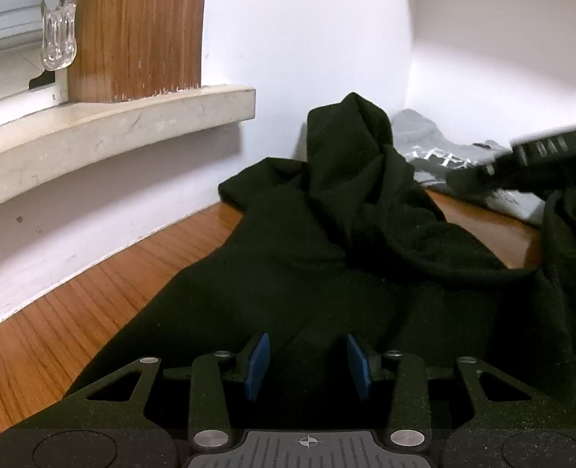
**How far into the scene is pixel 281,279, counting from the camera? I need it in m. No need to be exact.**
0.18

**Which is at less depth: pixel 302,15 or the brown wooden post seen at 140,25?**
brown wooden post seen at 140,25

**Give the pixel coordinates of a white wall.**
301,34

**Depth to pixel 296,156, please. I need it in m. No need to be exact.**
0.40

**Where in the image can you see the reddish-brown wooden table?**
56,324

